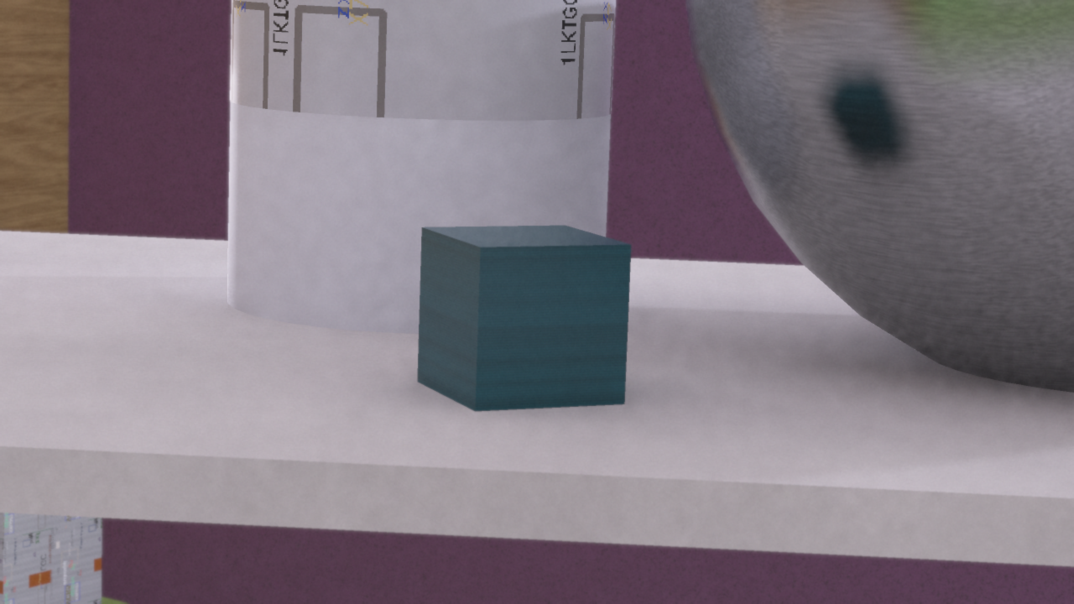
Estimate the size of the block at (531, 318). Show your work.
True span: about 3.5 cm
Edge pixels: (419, 315), (627, 321)
Apparent span = sqrt((627 - 419)^2 + (321 - 315)^2) = 208 px
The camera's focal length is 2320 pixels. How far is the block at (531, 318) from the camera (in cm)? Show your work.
Depth = focal length * true span / apparent span = 2320 * 3.5 / 208 = 39.0 cm
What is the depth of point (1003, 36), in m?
0.347
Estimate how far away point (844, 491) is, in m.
0.317
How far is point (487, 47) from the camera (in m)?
0.427
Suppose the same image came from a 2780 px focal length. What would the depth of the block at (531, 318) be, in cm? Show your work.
Depth = focal length * true span / apparent span = 2780 * 3.5 / 208 = 46.8 cm
